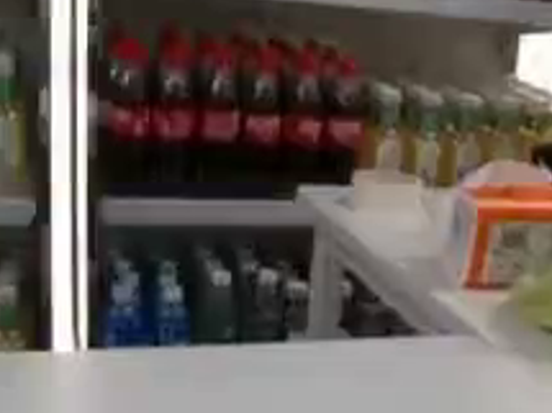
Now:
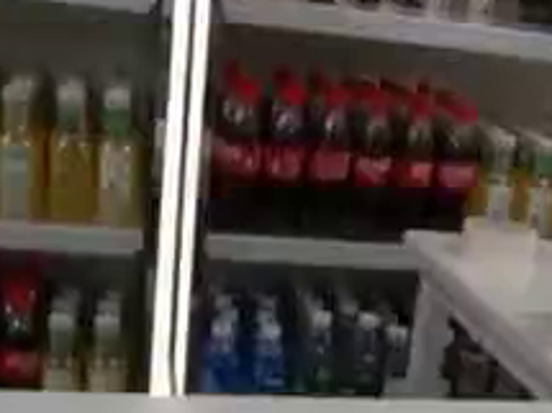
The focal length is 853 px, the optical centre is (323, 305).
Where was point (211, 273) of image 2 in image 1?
[108, 238]
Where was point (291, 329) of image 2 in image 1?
[192, 290]
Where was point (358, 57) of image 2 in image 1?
[242, 16]
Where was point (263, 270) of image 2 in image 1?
[159, 233]
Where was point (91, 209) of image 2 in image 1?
out of view
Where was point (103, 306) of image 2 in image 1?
out of view
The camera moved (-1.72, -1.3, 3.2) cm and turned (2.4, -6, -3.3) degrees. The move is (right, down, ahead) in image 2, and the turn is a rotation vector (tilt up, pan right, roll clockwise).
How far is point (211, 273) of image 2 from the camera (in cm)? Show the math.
Same point in image 1: (108, 238)
Lens distortion: small
Corrected for the turn = (108, 238) rotated by (-2.4, 6, 3.3) degrees = (204, 265)
Shift in y = 265 - 273 = -8 px, too small to triangulate
Depth by eye: about 154.2 cm
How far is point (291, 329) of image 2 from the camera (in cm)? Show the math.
Same point in image 1: (192, 290)
Lens distortion: small
Corrected for the turn = (192, 290) rotated by (-2.4, 6, 3.3) degrees = (282, 321)
Shift in x = 282 - 291 = -9 px, too small to triangulate
Depth by eye: about 144.3 cm
